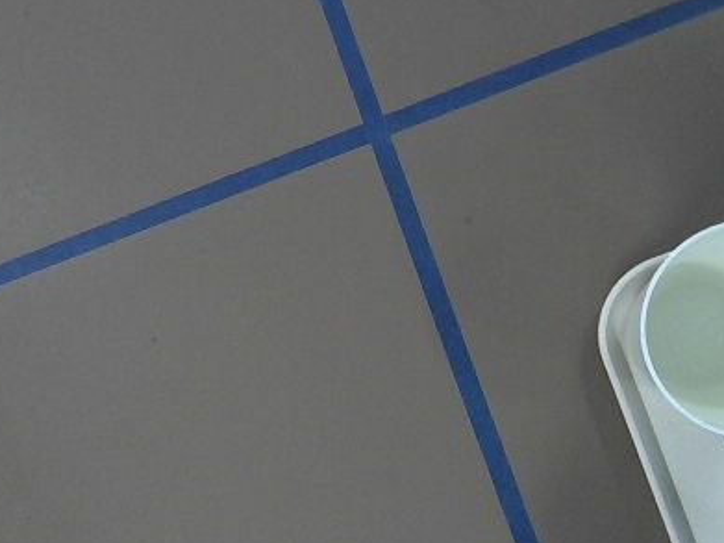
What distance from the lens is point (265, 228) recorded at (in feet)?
1.341

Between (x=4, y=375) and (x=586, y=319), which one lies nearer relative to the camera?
(x=586, y=319)

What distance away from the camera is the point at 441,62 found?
408 mm

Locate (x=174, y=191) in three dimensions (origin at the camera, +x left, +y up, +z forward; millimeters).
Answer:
(90, 38, 416)

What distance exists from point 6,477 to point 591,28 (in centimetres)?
34.8

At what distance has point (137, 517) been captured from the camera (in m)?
0.401

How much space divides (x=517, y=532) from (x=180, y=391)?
168 mm

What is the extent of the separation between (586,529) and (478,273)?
123 millimetres

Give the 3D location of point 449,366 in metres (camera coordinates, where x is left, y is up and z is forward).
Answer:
(-0.040, -0.043, 0.392)

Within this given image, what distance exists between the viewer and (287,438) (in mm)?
397

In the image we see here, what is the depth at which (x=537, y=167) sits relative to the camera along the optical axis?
0.397 meters

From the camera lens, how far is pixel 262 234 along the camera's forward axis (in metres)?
0.409

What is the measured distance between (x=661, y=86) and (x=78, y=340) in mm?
297

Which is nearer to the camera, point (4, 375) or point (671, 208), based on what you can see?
point (671, 208)

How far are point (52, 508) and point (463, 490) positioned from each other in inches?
7.69

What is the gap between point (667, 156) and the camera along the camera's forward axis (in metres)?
0.391

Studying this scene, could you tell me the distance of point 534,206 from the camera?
0.396 m

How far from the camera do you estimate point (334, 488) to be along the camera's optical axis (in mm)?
392

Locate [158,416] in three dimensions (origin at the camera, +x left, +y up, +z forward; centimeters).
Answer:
(9.7, -6.9, 40.5)
